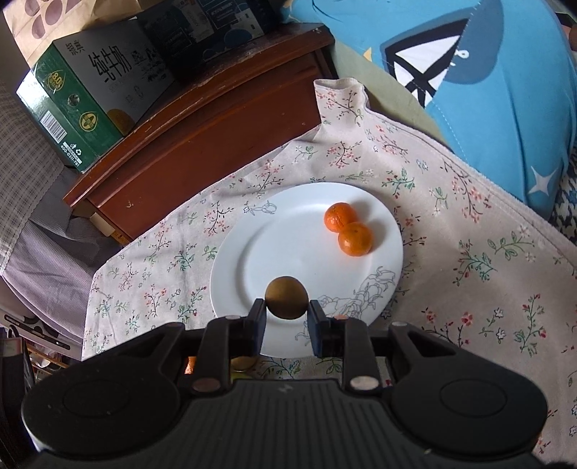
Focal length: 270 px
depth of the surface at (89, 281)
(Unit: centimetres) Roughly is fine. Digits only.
56
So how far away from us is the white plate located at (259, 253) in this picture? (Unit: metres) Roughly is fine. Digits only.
0.30
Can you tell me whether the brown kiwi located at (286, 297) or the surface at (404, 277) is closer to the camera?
brown kiwi located at (286, 297)
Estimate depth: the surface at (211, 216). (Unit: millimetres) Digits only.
384
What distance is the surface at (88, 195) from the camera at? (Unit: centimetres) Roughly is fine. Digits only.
37
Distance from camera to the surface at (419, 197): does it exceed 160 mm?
Yes
